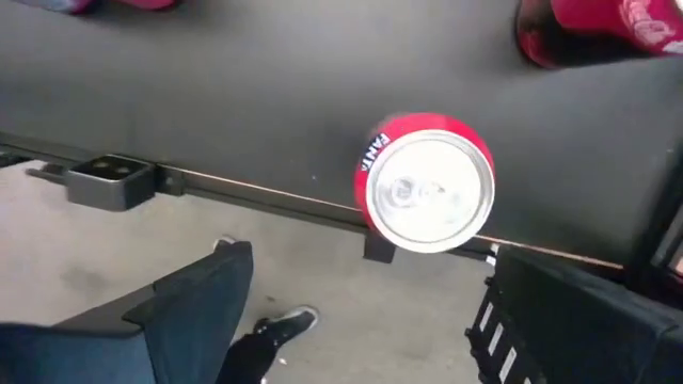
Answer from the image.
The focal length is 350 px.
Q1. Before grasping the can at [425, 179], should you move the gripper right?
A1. Yes.

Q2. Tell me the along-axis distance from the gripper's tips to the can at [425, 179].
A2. 5.0 cm.

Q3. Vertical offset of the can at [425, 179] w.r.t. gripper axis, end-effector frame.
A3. Up 0.8 cm.

